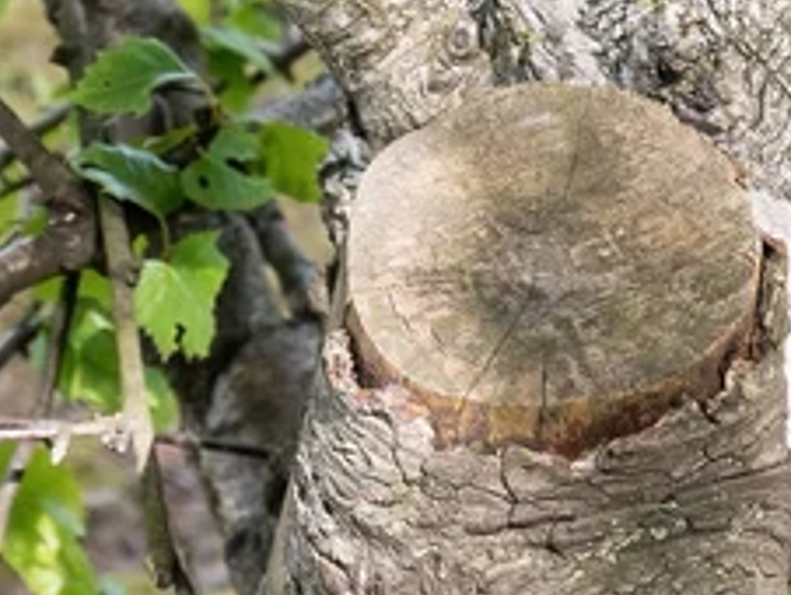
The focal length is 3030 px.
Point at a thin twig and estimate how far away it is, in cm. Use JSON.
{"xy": [127, 330], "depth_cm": 75.8}
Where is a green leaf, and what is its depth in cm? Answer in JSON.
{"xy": [50, 544], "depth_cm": 82.3}
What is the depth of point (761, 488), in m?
0.567
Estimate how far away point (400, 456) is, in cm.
55.3
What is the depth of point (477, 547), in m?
0.557
